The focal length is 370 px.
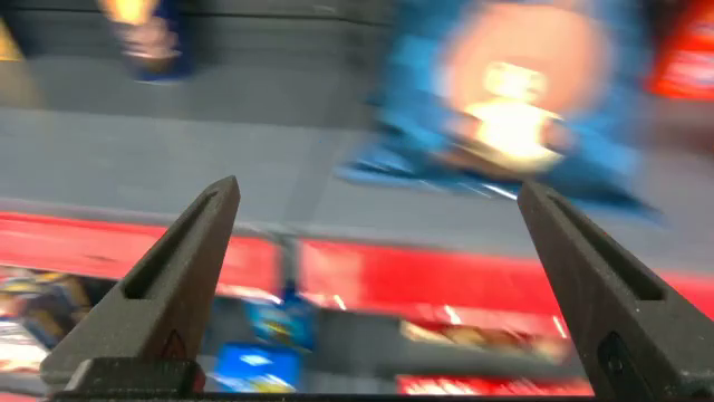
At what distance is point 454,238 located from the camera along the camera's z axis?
228mm

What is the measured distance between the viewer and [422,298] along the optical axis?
0.756 feet

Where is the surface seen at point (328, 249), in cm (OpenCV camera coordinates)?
(-1.8, 3.1, 23.1)

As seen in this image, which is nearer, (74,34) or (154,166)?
(154,166)

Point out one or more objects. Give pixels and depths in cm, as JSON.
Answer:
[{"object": "blue bag", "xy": [513, 101], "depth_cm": 22.1}]

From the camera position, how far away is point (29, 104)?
366 millimetres

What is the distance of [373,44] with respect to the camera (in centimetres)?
43.2

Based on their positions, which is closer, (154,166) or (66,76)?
(154,166)

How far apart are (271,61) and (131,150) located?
0.715 feet

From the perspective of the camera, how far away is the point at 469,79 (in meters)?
0.23

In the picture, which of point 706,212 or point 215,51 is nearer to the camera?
point 706,212

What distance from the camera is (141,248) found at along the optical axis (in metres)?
0.24

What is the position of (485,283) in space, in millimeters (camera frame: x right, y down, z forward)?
(80, 50, 224)

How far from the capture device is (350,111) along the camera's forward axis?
36.7cm

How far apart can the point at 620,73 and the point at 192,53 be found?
0.46 meters

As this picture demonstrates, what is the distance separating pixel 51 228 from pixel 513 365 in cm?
61.7

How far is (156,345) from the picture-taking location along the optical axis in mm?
68

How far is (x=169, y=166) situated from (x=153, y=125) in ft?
0.26
